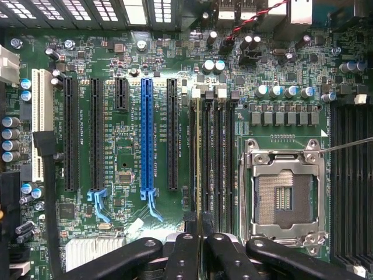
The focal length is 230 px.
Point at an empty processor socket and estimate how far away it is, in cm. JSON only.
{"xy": [286, 195], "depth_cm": 19.9}
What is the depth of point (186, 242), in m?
0.100
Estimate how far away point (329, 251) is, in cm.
20.3
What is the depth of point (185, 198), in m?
0.195
